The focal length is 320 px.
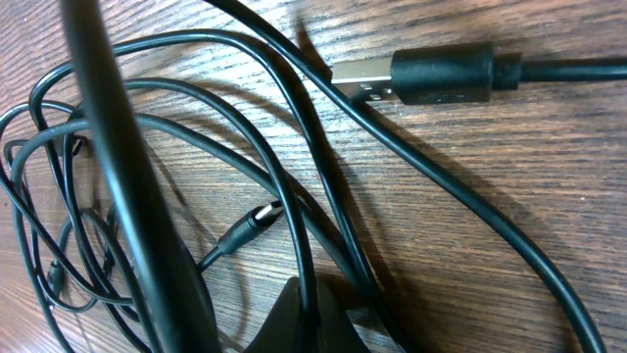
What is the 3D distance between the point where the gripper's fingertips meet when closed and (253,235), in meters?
0.024

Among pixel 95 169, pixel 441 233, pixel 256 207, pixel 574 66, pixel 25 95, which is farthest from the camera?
pixel 25 95

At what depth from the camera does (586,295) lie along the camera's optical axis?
0.203 ft

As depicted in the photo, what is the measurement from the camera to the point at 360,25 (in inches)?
2.80

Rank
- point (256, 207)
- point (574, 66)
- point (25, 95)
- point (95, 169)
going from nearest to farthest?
point (574, 66)
point (256, 207)
point (95, 169)
point (25, 95)

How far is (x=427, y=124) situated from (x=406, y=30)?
0.066 feet

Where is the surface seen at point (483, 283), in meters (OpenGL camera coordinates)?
(0.039, -0.024, -0.071)

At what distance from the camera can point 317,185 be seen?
0.087 meters

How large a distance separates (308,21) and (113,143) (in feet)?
0.181

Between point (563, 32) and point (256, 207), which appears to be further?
point (256, 207)

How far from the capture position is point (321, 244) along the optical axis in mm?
87

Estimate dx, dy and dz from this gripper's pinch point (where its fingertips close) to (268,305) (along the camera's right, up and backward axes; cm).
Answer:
(-1.4, -1.0, -1.5)

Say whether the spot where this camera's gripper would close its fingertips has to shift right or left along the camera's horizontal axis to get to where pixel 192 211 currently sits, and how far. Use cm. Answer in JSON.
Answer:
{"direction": "left", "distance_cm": 4.4}

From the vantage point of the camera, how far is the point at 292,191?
8.2 cm

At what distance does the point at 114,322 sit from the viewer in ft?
0.580

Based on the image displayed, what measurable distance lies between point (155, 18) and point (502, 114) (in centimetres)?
10.5

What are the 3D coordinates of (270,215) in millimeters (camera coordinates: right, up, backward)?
(-12, -12, -94)

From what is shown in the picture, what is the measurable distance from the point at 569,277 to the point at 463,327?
2.6cm

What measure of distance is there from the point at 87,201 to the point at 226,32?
0.125 meters

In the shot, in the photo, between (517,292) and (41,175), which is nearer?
(517,292)

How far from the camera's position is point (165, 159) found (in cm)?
11.9

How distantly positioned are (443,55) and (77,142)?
155 millimetres

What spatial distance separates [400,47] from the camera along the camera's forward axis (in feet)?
0.223

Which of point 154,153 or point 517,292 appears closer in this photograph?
point 517,292

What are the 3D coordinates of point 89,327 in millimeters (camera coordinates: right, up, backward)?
(-140, -97, -199)

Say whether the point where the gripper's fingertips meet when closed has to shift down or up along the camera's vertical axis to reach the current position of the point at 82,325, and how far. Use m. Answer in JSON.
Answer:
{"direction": "down", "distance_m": 0.062}

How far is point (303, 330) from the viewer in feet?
0.225
